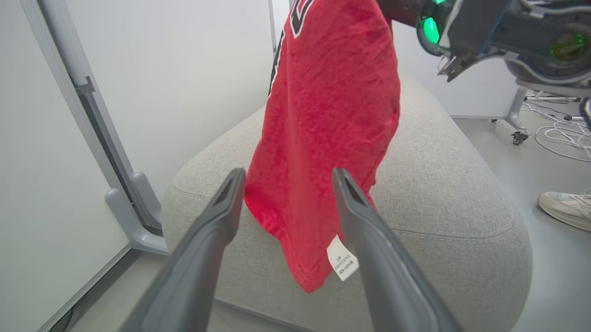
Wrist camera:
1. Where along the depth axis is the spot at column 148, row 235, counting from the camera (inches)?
24.6 inches.
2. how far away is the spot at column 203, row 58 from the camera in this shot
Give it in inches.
32.3 inches.
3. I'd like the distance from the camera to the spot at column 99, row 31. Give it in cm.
48.8 centimetres.
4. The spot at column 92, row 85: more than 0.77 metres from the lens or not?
Nope.
